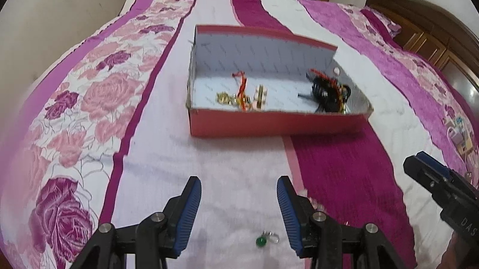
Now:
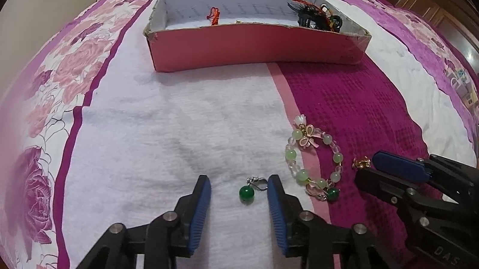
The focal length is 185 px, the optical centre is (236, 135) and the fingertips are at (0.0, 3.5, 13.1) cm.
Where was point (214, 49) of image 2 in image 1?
[242, 126]
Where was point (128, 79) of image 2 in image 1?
[164, 136]
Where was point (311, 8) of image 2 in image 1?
[325, 79]
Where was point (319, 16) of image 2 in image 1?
[331, 88]
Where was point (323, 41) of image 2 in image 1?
[330, 122]
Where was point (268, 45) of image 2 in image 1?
[285, 126]
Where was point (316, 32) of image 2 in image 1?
[326, 116]
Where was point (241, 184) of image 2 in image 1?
[257, 236]
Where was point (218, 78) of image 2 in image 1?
[243, 149]
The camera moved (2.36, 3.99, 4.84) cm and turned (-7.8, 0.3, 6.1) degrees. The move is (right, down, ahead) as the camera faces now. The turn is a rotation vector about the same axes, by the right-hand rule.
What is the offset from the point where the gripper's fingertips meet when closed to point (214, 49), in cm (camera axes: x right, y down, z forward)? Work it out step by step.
Match in image 1: (242, 126)
Lens distortion: too large to triangulate
Depth by eye ≈ 15.5 cm
Right of the camera ≈ -2.1 cm
Down from the camera ≈ -7.9 cm
From the fingertips = (right, down, depth) - fingertips = (-2.1, -7.9, 15.5) - (0.0, 3.5, 13.1) = (-2.1, -11.4, 2.4) cm
Between the fingers? no
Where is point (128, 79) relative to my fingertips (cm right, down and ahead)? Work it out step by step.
Match in image 1: (164, 136)
Lens distortion: too large to triangulate
Depth by eye ≈ 16.3 cm
Right of the camera ≈ -11.3 cm
Down from the camera ≈ -5.9 cm
From the fingertips = (right, down, depth) - fingertips = (-11.3, -5.9, 16.3) - (0.0, 3.5, 13.1) = (-11.3, -9.4, 3.2) cm
Between the fingers? no
